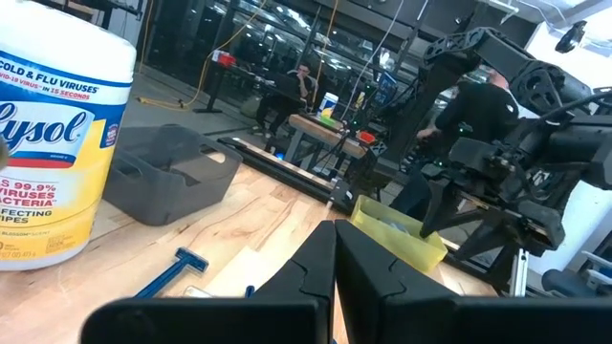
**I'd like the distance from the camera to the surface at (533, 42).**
Approx. 136.5 in.

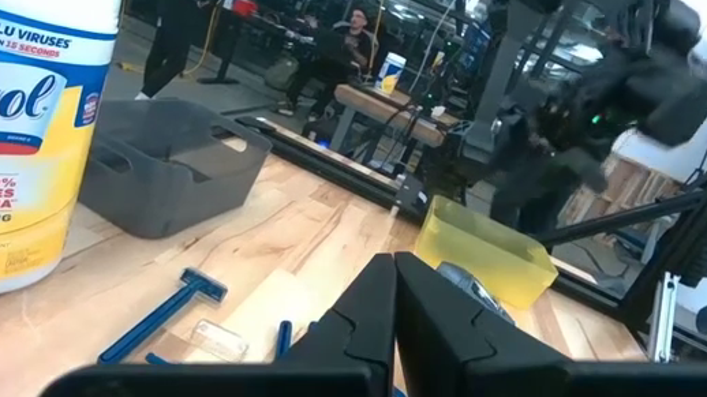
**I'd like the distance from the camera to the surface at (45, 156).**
Approx. 10.0 in.

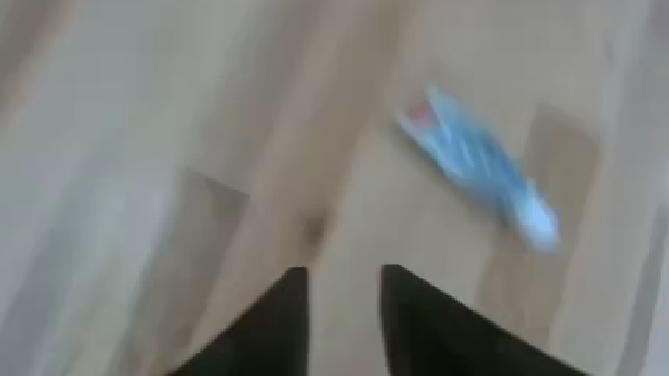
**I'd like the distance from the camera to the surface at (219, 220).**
Approx. 10.1 in.

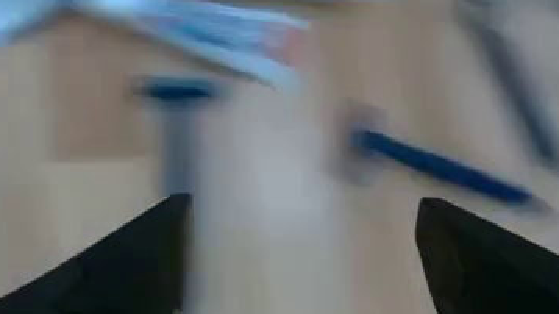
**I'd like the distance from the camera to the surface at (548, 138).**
Approx. 11.9 in.

